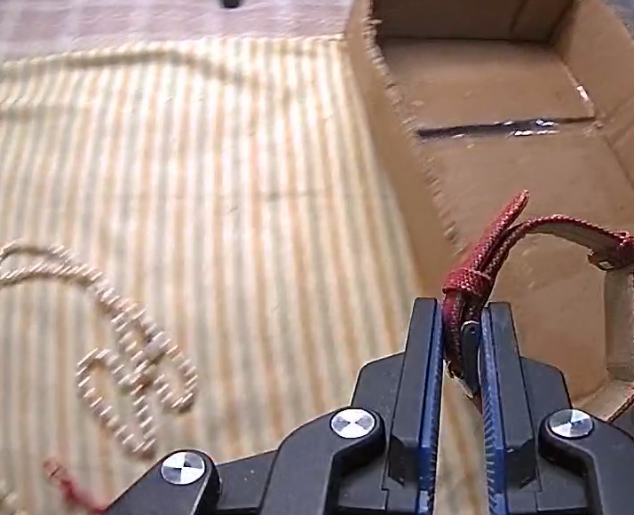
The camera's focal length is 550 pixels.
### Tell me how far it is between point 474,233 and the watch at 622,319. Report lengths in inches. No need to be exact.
~6 in

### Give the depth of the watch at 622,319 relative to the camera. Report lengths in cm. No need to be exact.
~12 cm

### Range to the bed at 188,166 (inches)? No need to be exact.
~10 in

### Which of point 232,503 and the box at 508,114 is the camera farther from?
the box at 508,114

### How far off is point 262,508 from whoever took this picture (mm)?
~64 mm

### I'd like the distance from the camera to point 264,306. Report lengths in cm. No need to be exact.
~24 cm

